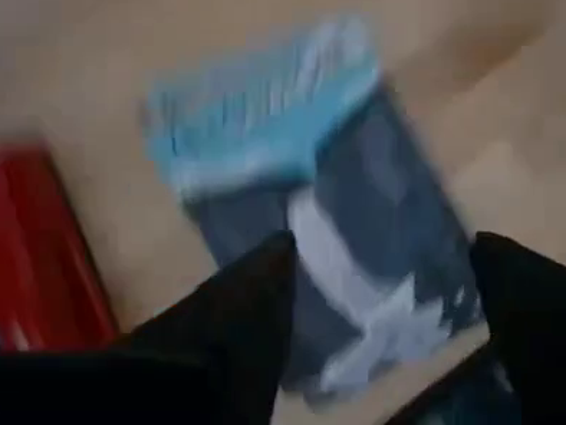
If we want the gripper farther from the blue-and-dark packet, do we nudge it right or left? Return JSON.
=> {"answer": "right"}
The blue-and-dark packet: which way does the red flat box near (15, 246) have to move to get there, right or left? Return JSON.
=> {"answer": "right"}
